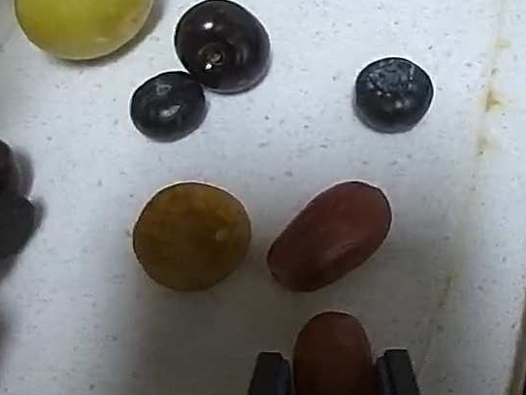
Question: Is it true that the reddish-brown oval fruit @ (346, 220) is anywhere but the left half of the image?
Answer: yes

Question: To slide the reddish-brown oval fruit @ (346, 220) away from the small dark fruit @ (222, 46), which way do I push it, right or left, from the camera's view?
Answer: right

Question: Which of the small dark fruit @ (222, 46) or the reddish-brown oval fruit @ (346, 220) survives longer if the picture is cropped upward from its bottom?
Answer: the small dark fruit

